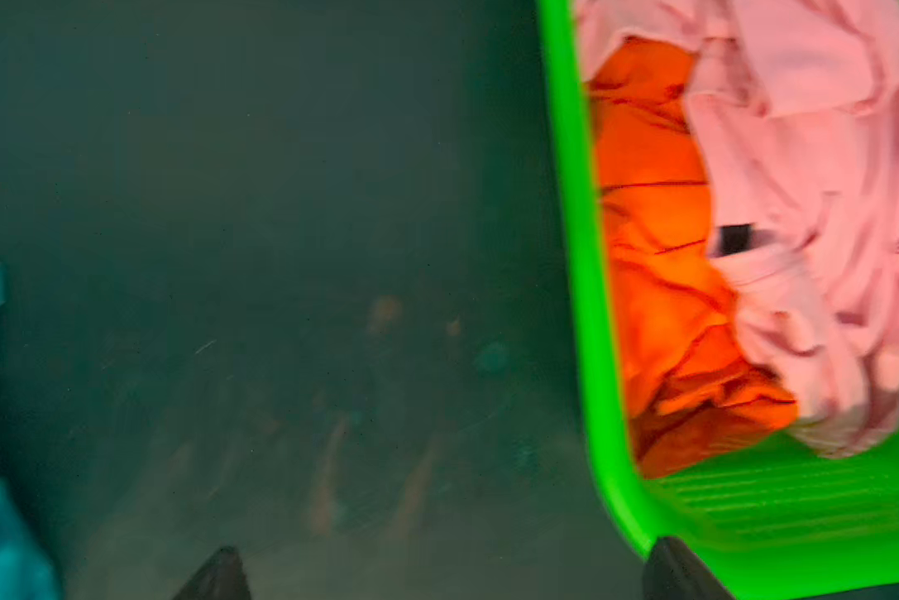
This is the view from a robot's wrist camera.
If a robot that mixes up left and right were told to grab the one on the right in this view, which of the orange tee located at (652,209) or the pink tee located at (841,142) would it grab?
the orange tee
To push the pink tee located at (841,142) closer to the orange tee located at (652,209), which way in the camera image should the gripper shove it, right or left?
left
